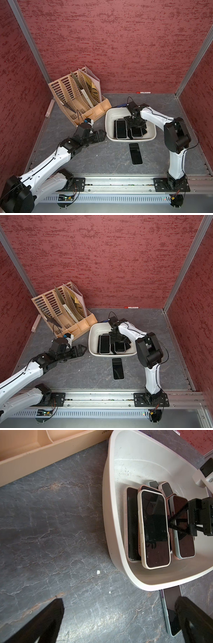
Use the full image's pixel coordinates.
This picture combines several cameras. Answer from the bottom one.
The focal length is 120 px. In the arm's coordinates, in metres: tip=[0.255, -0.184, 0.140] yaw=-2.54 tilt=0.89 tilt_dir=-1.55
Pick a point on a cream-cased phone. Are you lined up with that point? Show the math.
Cream-cased phone: at (154, 529)
Where the gripper would land if lowered vertically: (77, 584)
Gap right in the image ≈ 0.134 m
Gap up in the image ≈ 0.095 m
Image right, in the arm's axes = (cos(yaw), sin(yaw)) = (cos(-2.54), sin(-2.54)) = (-0.824, -0.566)
Image up, in the arm's axes = (-sin(yaw), cos(yaw)) = (0.566, -0.824)
Move = gap right × image right + gap up × image up = 0.134 × (-0.824, -0.566) + 0.095 × (0.566, -0.824) = (-0.057, -0.154) m
Target = tip + move = (0.255, -0.184) + (-0.057, -0.154) = (0.198, -0.338) m
Distance to move = √((-0.057)² + (-0.154)²) = 0.164 m
Lined up (within 0.02 m)? 0.164 ≥ 0.02, so no
